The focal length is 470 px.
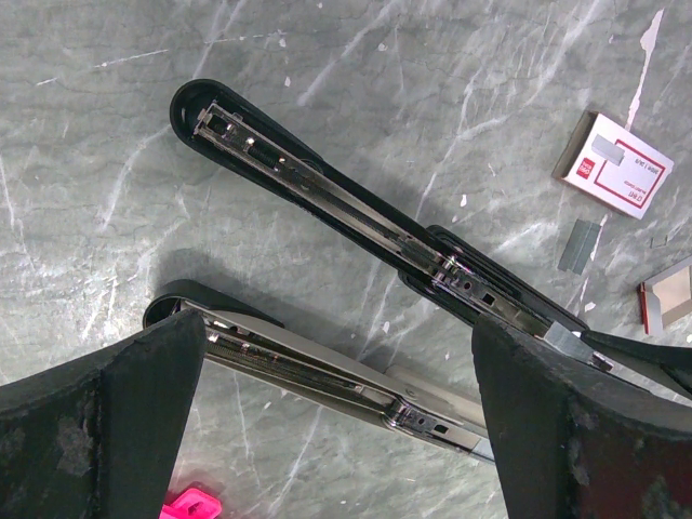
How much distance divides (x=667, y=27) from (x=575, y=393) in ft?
0.865

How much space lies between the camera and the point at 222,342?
0.215m

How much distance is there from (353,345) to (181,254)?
10.6cm

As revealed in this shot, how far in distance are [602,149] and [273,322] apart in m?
0.201

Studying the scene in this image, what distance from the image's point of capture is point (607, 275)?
30.1cm

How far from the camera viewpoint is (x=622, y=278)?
30.6 centimetres

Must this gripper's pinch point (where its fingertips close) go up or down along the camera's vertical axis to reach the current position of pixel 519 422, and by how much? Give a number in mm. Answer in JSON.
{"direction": "down", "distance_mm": 18}

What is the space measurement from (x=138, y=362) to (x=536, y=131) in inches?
8.99

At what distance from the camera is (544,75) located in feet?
0.788

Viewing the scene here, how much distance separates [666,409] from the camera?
7.4cm

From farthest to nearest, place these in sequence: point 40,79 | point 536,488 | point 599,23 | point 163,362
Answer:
point 599,23, point 40,79, point 163,362, point 536,488

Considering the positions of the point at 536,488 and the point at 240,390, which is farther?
the point at 240,390

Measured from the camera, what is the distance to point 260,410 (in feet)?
0.866

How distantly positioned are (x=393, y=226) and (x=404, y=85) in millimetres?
68

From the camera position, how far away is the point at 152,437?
0.370ft

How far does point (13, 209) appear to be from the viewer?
196 mm

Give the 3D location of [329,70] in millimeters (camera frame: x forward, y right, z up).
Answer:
(211, -7, 85)

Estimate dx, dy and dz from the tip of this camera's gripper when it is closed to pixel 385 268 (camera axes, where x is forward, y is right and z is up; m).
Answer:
(0.105, 0.025, 0.013)

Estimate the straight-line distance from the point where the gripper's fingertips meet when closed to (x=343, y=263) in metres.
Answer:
0.098

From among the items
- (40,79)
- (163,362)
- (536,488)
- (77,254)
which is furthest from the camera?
(77,254)

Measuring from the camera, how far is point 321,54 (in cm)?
20.8

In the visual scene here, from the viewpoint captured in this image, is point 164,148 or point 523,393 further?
point 164,148

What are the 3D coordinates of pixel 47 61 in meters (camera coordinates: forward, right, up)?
(0.182, -0.116, 0.077)

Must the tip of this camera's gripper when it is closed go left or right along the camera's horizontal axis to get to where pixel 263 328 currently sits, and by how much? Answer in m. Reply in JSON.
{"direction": "left", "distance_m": 0.037}

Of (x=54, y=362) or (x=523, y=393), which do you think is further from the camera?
(x=54, y=362)

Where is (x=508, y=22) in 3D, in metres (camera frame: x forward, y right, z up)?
(0.225, 0.080, 0.116)

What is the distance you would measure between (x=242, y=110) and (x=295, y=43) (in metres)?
0.042
